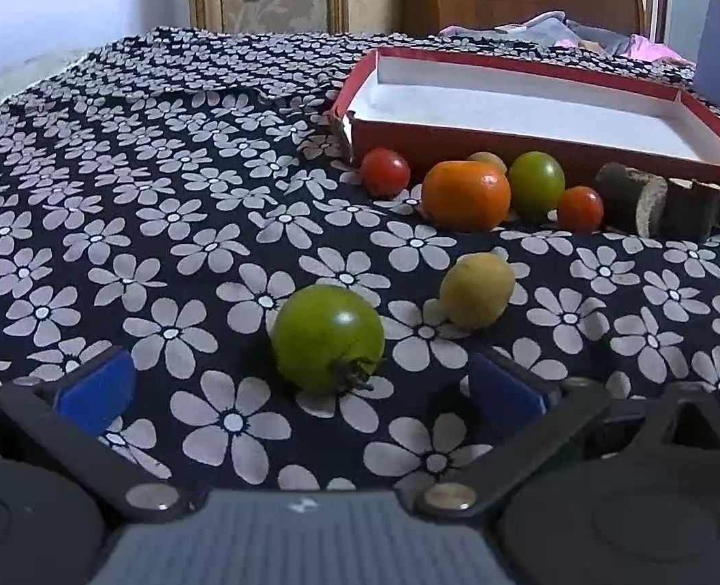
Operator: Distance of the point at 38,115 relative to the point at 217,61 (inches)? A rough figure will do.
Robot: 10 in
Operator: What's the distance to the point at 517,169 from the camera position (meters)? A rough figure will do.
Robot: 0.26 m
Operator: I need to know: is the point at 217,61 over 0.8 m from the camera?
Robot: no
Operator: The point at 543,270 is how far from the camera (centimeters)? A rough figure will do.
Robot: 21 cm
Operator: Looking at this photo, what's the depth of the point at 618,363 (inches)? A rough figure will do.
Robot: 6 in
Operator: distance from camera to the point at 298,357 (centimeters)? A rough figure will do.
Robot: 15 cm
